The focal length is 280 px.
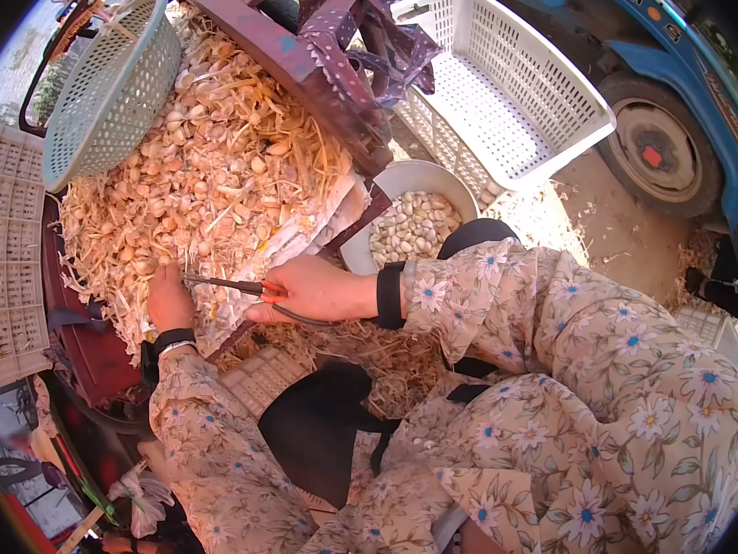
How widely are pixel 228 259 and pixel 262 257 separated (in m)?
0.061

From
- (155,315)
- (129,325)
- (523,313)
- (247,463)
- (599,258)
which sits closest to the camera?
(523,313)

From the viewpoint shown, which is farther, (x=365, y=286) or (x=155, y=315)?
(x=155, y=315)

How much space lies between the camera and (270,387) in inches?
23.62

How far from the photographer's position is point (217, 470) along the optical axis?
0.211m

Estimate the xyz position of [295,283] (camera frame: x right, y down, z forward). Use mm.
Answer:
(-73, 7, 275)

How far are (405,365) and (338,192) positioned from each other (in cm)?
53.9

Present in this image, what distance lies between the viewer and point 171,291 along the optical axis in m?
0.338

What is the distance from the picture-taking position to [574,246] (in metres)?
0.670

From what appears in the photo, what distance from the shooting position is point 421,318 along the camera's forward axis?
0.838ft

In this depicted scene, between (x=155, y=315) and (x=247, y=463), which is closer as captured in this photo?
(x=247, y=463)

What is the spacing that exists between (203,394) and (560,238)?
0.879 meters

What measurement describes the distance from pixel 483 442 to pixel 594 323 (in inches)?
4.89

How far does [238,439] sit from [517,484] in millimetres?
269

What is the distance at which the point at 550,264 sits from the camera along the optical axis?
22.0 cm

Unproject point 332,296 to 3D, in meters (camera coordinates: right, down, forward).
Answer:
(-0.035, 0.019, 0.267)

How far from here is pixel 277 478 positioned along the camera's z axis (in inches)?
9.40

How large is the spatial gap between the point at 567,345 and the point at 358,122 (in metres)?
0.234

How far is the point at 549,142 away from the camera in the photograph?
0.660 meters

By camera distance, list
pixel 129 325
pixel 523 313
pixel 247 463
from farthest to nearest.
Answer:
pixel 129 325 > pixel 247 463 > pixel 523 313

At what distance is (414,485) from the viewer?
0.611 ft

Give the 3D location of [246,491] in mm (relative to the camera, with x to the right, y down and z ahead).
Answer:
(-113, 196, 188)

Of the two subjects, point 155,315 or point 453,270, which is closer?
point 453,270
